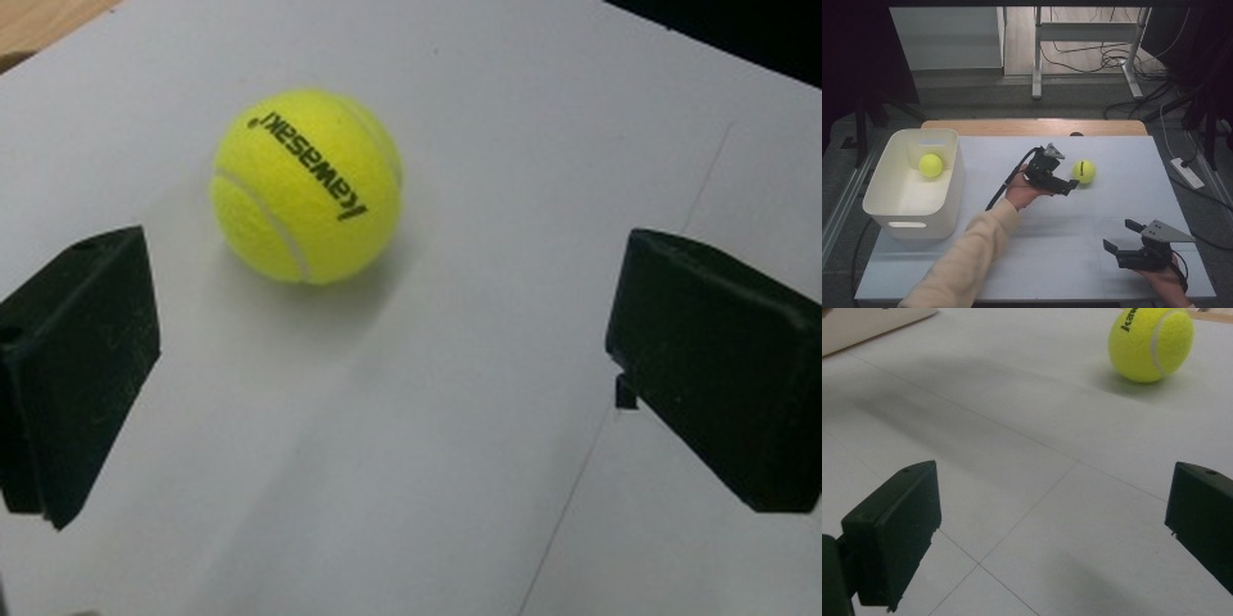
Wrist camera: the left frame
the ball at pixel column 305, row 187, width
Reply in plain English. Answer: To grasp the ball at pixel column 305, row 187, the gripper must open about 62 mm.
